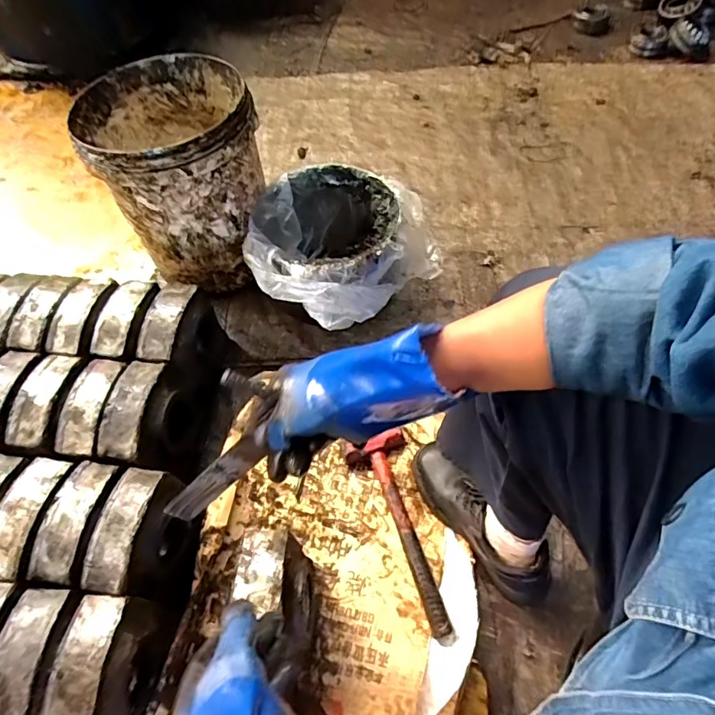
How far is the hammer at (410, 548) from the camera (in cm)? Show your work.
Edges: (370, 439), (453, 643)
Real size across the view ≈ 34.8 cm
Apparent size = sqrt((453 - 370)^2 + (643 - 439)^2) = 220 px
Focal length ≈ 470 px
Depth = focal length * real size / apparent size = 470 * 34.8 / 220 = 74.3 cm
